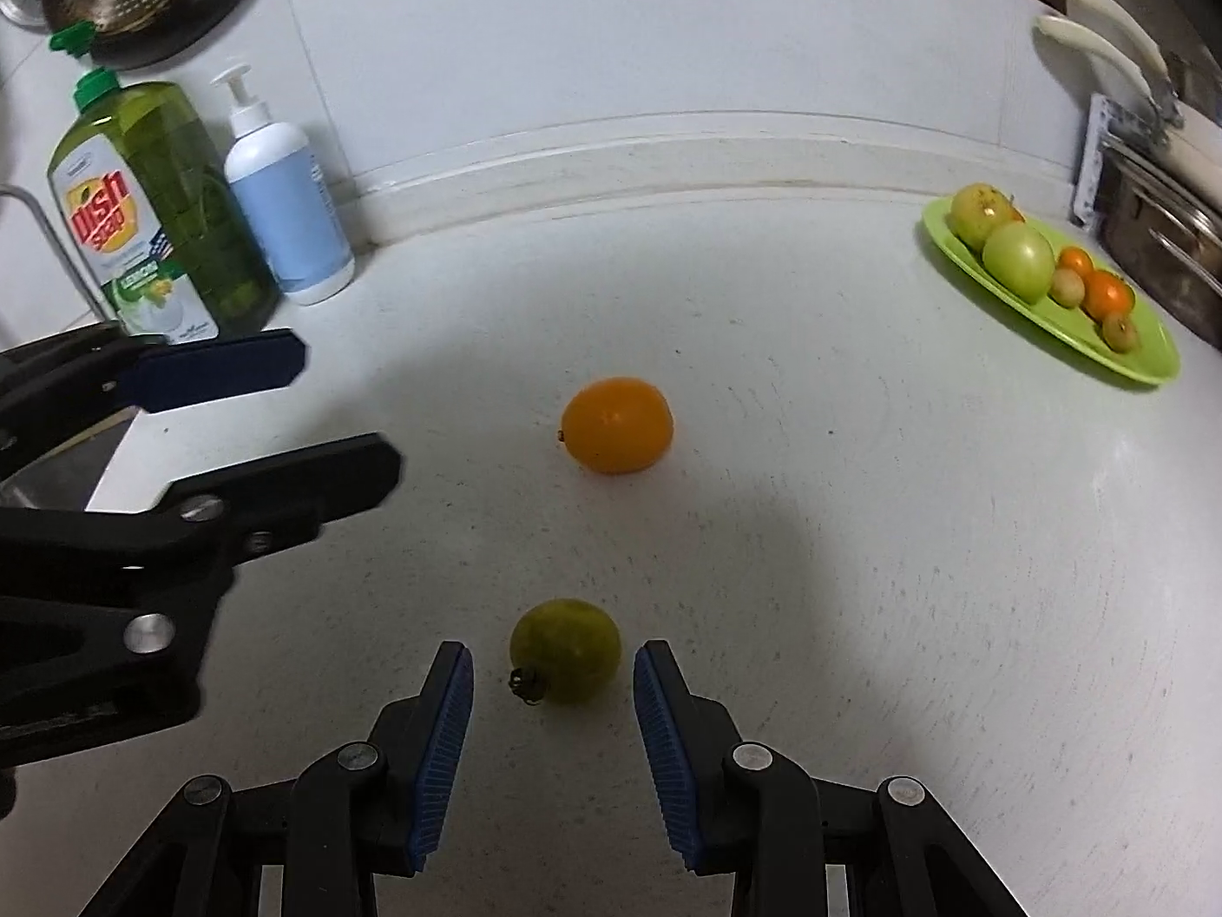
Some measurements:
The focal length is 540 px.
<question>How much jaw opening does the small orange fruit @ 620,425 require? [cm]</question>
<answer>3.8</answer>
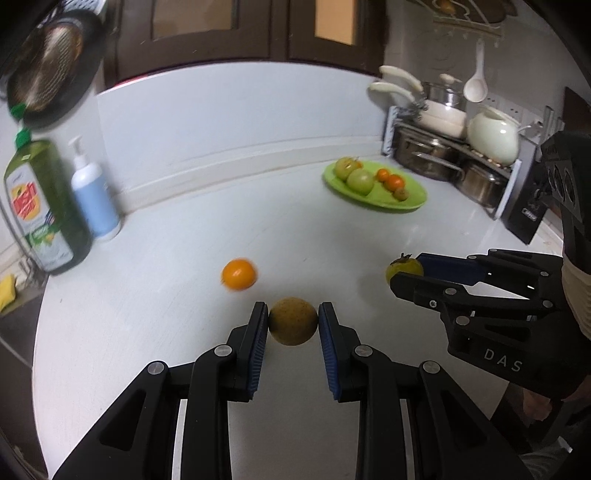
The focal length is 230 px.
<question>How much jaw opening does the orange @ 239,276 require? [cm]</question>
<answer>3.6</answer>
